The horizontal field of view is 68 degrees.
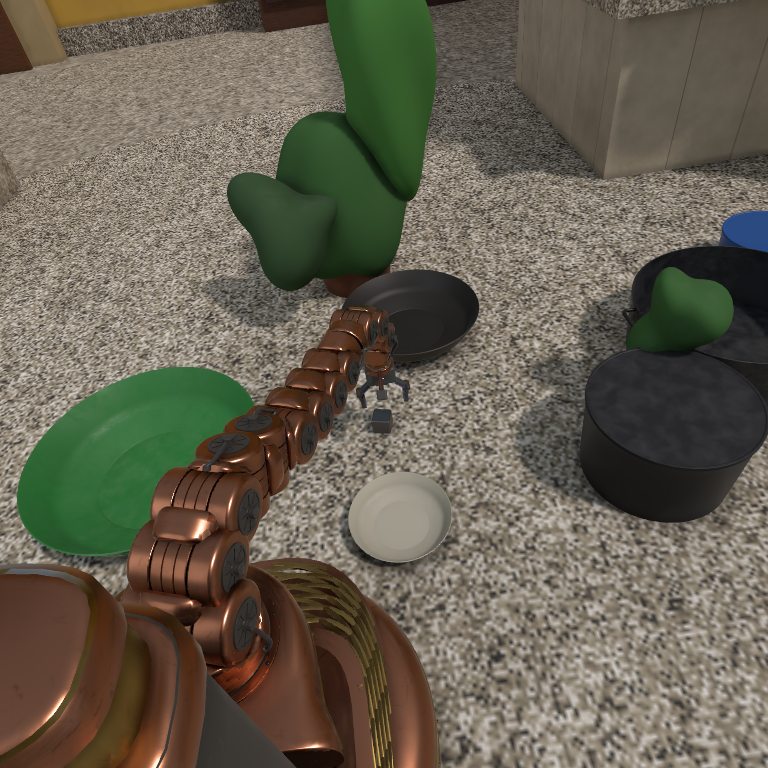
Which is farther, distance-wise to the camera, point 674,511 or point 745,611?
point 674,511

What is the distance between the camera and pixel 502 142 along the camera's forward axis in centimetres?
281.7

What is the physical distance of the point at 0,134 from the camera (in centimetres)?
383.8

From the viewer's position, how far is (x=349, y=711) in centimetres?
88.4

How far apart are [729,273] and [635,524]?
3.056ft

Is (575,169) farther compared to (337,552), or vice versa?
(575,169)

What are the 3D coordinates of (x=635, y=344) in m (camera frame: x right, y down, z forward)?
(0.610, -0.096, 1.370)

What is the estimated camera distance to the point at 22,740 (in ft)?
0.799

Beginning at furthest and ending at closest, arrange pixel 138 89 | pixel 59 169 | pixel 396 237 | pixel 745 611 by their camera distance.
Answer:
pixel 138 89 → pixel 59 169 → pixel 396 237 → pixel 745 611

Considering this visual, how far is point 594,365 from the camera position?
5.381 feet

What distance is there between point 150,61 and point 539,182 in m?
4.005

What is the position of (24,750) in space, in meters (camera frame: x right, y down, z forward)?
(-0.154, 0.157, 0.242)

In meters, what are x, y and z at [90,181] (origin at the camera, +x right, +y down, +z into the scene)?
(-1.592, -1.098, 3.064)

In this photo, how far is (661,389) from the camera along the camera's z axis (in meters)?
1.258

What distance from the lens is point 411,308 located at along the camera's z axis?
6.296 feet

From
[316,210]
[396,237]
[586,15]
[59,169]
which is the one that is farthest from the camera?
[59,169]

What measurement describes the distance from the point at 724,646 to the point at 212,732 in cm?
107.5

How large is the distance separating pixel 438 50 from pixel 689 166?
7.859ft

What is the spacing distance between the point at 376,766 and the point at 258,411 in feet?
1.677

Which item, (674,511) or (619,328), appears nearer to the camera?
(674,511)

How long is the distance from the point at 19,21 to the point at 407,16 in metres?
5.274

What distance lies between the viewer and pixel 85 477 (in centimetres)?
152.2

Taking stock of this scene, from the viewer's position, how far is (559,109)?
109.28 inches
